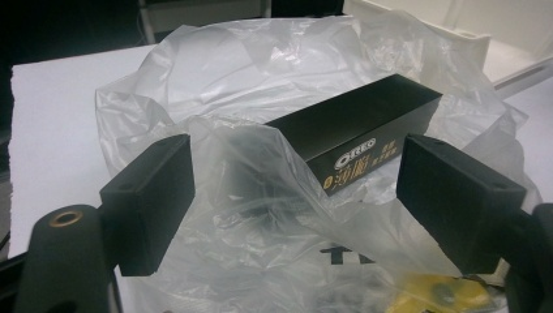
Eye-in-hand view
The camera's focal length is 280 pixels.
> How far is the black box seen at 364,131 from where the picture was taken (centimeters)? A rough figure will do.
20 cm.
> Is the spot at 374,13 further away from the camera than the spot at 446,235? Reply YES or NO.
YES.
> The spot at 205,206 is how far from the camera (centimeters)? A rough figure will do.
15 cm.
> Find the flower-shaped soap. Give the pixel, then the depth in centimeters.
This photo doesn't show any flower-shaped soap.
